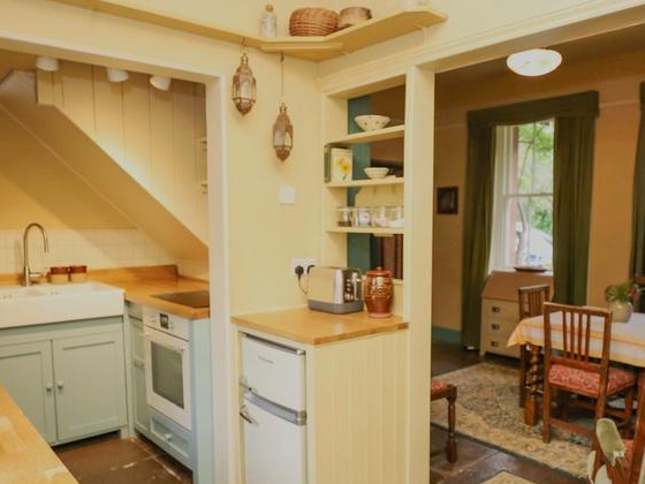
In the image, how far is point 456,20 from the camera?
86.8 inches

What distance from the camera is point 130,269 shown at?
14.0ft

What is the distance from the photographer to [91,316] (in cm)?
335

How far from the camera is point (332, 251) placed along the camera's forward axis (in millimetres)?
2923

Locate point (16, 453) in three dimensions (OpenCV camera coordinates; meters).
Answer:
(-0.79, 0.55, 1.49)

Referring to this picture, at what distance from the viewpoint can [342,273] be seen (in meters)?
2.61

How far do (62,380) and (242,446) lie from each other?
49.7 inches

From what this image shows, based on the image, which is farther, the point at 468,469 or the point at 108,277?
the point at 108,277

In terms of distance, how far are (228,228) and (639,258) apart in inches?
136

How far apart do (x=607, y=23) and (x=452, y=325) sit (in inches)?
179

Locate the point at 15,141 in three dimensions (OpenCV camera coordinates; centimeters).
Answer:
(-201, -65, 394)

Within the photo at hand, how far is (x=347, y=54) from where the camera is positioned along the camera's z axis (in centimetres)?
272

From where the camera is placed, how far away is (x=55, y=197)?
4035 millimetres

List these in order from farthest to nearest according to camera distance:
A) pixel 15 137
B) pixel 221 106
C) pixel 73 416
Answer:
pixel 15 137
pixel 73 416
pixel 221 106

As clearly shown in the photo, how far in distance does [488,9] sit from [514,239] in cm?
387

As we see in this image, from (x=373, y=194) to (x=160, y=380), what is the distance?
5.17 ft

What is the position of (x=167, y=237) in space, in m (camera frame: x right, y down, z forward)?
(-1.10, -0.02, 4.14)

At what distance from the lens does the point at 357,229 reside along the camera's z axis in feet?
8.82

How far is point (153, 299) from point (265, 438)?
113cm

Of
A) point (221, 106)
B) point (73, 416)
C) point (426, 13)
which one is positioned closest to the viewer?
point (426, 13)

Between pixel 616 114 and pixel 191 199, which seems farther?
pixel 616 114

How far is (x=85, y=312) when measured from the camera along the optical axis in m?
3.33

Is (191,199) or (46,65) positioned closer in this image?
(46,65)
